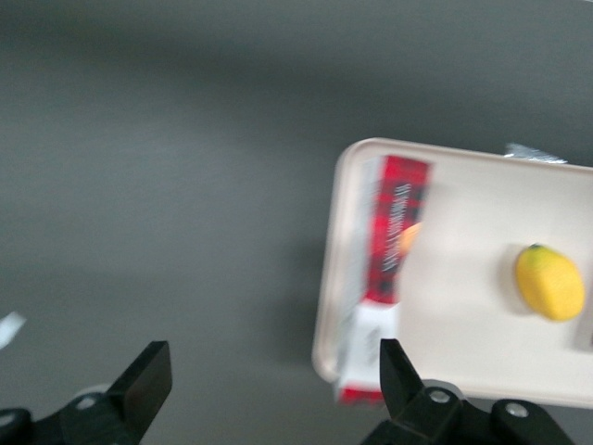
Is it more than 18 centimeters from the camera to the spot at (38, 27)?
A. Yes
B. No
A.
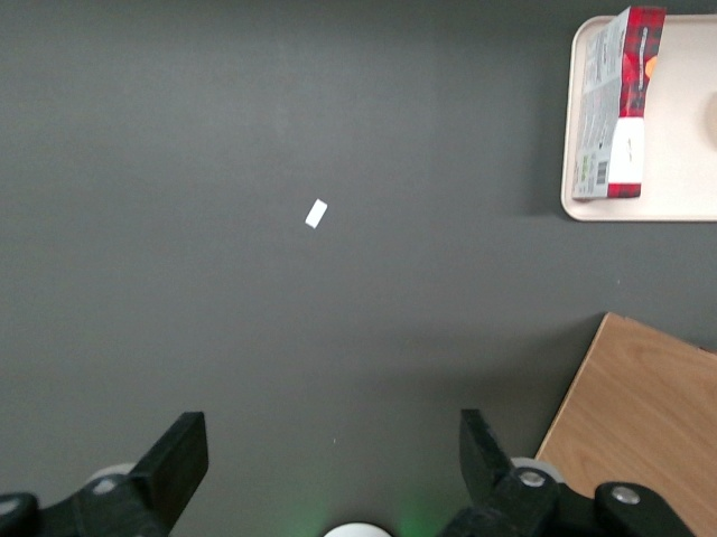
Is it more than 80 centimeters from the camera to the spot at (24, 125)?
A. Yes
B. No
B.
